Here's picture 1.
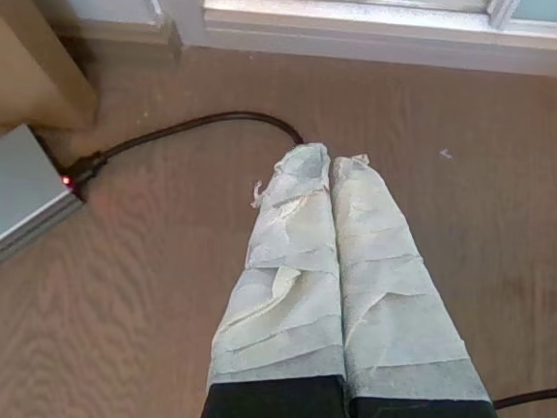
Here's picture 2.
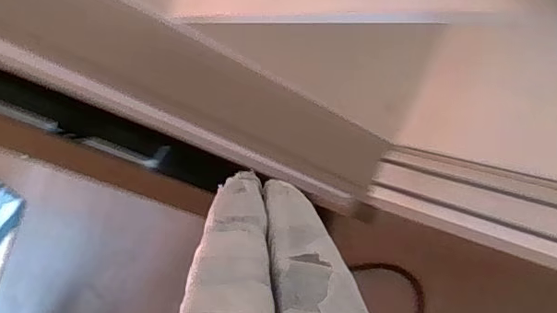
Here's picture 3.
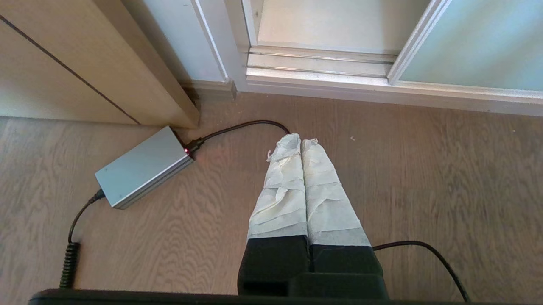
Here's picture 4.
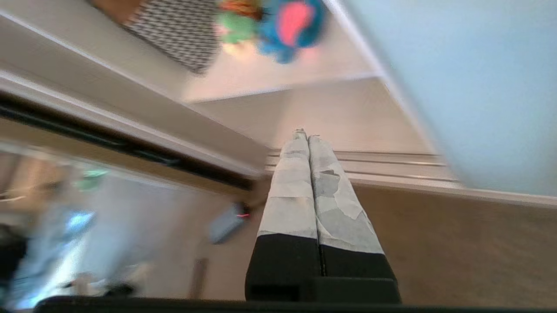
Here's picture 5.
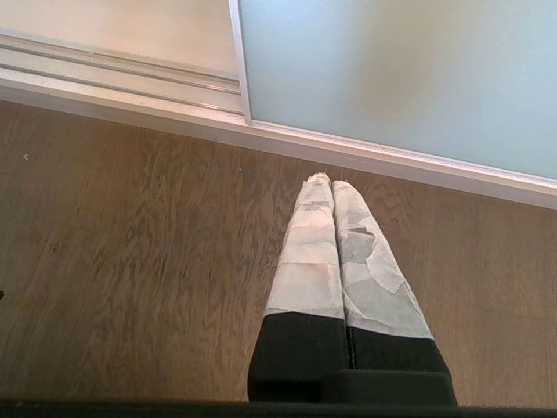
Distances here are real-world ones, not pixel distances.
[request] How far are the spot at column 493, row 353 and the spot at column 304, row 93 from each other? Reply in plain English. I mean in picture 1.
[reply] A string stretched from the spot at column 493, row 353 to the spot at column 304, row 93 would measure 35.4 cm.
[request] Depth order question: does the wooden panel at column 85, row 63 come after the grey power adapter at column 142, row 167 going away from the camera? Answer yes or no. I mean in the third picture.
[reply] No
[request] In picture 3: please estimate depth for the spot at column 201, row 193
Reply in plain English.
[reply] The range from the camera to the spot at column 201, row 193 is 69.3 cm.
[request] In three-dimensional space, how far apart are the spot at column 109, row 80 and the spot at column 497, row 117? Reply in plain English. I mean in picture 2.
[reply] The spot at column 109, row 80 and the spot at column 497, row 117 are 54.8 cm apart.
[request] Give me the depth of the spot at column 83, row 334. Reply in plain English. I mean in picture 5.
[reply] Measured from the camera, the spot at column 83, row 334 is 64.4 cm away.
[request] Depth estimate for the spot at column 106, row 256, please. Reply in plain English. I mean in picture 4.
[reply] The z-distance from the camera to the spot at column 106, row 256 is 195.4 cm.
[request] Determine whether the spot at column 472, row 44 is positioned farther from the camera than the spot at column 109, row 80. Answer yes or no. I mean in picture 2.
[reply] Yes
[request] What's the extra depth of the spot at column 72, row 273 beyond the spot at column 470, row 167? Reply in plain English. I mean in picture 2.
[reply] The spot at column 72, row 273 sits deeper in the scene than the spot at column 470, row 167, by 106.0 cm.
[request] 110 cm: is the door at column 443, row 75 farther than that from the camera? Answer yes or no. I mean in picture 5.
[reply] No
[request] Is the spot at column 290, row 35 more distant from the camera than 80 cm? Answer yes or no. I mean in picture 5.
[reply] No
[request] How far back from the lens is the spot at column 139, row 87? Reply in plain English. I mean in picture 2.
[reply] The spot at column 139, row 87 appears at a camera distance of 80.2 cm.
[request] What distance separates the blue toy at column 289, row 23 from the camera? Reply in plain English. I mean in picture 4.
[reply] The blue toy at column 289, row 23 is at a depth of 53.9 cm.
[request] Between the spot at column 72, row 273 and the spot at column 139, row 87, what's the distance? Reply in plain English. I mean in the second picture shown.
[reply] The spot at column 139, row 87 lies at a distance from the spot at column 72, row 273 of about 137.8 cm.
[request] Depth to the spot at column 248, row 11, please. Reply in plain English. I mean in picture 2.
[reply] The spot at column 248, row 11 appears at a camera distance of 62.8 cm.
